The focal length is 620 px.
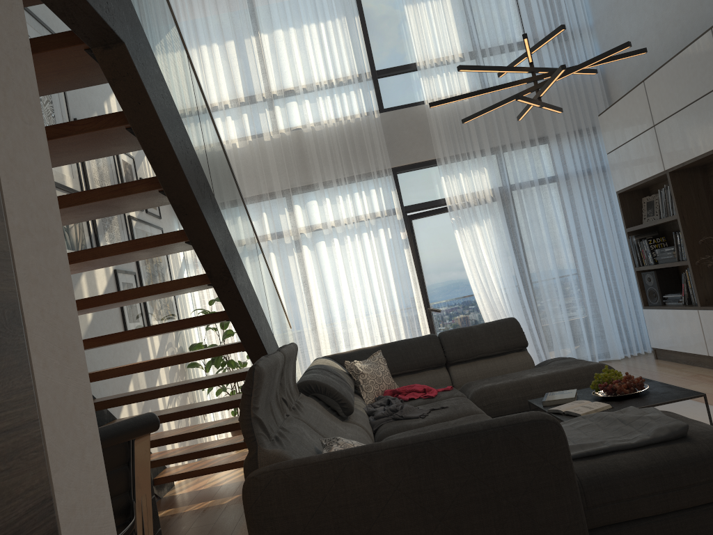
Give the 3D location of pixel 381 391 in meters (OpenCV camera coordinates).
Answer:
(0.18, 0.89, 4.46)

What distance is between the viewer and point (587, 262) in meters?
6.51

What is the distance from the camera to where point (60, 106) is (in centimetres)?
418

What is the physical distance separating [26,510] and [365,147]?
623 cm

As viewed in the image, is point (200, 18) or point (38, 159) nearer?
point (38, 159)

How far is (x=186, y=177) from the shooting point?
7.38 ft

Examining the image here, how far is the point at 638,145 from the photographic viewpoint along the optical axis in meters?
5.51

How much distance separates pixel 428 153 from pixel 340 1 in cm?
189

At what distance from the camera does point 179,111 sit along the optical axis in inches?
100

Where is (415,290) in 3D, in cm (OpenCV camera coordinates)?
(61, 24, 642)

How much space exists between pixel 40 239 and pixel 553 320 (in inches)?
247

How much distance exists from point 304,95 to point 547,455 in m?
5.47

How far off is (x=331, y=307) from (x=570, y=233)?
2.62m

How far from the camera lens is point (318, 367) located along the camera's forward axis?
161 inches

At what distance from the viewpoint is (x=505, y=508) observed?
6.38 ft

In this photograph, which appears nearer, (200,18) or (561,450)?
(561,450)

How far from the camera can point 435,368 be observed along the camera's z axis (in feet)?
15.7

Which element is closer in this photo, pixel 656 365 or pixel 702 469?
pixel 702 469

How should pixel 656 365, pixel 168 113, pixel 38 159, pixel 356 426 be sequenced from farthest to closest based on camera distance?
pixel 656 365 > pixel 356 426 > pixel 168 113 > pixel 38 159

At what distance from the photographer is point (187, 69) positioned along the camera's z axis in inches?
114

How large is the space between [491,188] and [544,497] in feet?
16.1

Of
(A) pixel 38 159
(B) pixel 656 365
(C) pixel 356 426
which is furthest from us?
(B) pixel 656 365

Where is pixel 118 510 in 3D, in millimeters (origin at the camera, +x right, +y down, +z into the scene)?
(-452, 461, 1173)
